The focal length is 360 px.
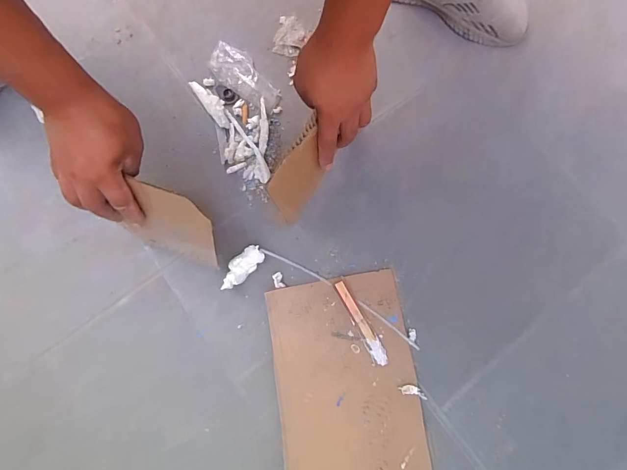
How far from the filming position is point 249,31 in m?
0.633

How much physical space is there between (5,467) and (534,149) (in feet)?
2.979

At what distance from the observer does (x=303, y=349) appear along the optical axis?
50.5 cm

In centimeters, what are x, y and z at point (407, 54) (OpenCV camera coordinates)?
(15.9, -30.6, 60.8)

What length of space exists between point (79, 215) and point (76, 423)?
0.293 metres

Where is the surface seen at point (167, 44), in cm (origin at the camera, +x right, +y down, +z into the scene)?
(-25.6, -33.4, 62.9)

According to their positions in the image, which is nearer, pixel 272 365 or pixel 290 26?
pixel 272 365

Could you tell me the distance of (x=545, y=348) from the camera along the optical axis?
51.2cm

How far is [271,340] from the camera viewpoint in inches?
20.09

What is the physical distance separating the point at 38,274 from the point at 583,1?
3.390ft

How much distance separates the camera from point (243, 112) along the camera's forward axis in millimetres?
589

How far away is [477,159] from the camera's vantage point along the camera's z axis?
0.594 metres

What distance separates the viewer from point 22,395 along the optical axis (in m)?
0.494

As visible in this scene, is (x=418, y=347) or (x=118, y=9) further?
(x=118, y=9)

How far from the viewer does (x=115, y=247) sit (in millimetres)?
541

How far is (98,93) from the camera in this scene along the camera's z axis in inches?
14.68

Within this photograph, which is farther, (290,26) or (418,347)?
(290,26)

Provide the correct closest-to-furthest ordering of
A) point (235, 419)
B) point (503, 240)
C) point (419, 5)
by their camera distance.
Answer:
point (235, 419) < point (503, 240) < point (419, 5)

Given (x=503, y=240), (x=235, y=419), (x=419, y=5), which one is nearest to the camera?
(x=235, y=419)

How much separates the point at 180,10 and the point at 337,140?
41.3cm

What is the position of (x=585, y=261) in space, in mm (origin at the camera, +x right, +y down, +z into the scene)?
(412, 40, 544)

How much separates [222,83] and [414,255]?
42.4 cm

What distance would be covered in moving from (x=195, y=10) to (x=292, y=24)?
6.96 inches
